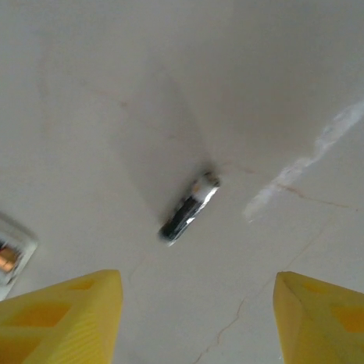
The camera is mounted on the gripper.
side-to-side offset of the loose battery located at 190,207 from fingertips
left: 0.4 centimeters
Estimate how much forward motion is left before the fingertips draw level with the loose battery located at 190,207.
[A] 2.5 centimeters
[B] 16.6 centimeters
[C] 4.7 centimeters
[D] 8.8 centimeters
[C]
